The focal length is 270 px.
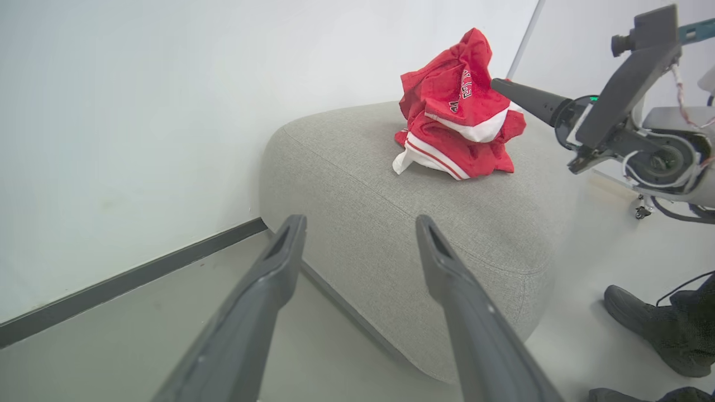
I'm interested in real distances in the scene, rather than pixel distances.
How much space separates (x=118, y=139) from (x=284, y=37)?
337mm

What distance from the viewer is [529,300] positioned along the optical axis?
13.51 inches

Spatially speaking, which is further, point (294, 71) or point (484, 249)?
point (294, 71)

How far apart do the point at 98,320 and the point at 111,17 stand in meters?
0.506

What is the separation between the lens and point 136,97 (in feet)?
1.296

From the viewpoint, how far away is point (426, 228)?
0.389ft

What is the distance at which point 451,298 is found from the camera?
93 millimetres

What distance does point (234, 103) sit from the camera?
51.2 cm

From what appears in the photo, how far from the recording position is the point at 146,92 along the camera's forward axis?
40.0cm

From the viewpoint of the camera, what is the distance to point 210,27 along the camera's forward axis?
0.416 meters

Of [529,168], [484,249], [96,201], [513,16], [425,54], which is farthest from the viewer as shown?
[513,16]

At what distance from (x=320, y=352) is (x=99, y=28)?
60.7cm

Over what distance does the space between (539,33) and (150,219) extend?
1.444 m

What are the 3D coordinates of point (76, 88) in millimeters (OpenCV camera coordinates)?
(-376, -165, 338)

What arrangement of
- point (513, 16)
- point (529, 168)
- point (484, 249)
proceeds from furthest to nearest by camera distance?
point (513, 16)
point (529, 168)
point (484, 249)

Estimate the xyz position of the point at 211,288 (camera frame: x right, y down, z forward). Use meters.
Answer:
(-0.317, 0.166, 0.581)

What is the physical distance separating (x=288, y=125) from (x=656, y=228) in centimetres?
173.4

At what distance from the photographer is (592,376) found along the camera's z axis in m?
0.597

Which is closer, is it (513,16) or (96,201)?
(96,201)

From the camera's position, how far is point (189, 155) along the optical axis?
49.8cm

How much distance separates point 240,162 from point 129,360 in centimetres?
41.5

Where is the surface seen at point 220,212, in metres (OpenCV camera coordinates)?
(-0.317, 0.000, 0.620)

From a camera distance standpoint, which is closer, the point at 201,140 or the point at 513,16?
the point at 201,140
